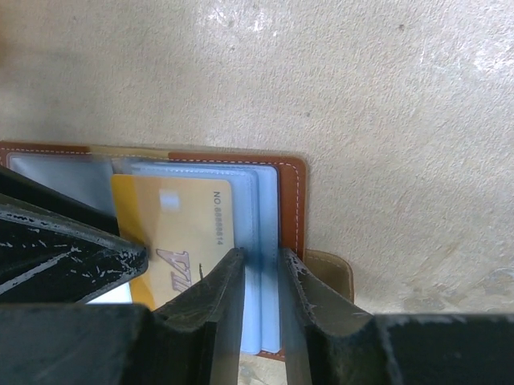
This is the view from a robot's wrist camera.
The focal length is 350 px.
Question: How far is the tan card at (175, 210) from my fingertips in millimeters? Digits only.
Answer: 43

